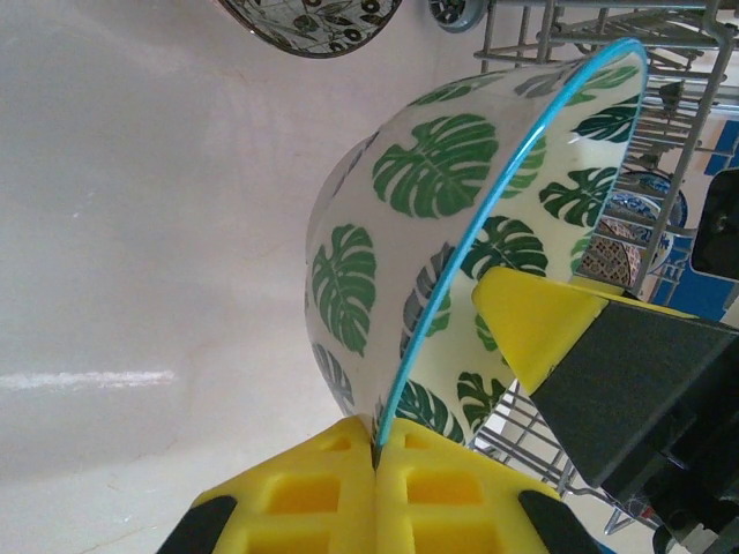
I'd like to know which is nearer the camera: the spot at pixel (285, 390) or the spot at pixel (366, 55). The spot at pixel (366, 55).
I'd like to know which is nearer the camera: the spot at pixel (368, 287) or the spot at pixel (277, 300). The spot at pixel (368, 287).
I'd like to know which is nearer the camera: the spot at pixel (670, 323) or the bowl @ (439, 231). The bowl @ (439, 231).
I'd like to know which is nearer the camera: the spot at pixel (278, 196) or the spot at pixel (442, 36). The spot at pixel (278, 196).
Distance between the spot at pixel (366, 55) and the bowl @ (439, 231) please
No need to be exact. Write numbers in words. Two hundred seventeen millimetres.
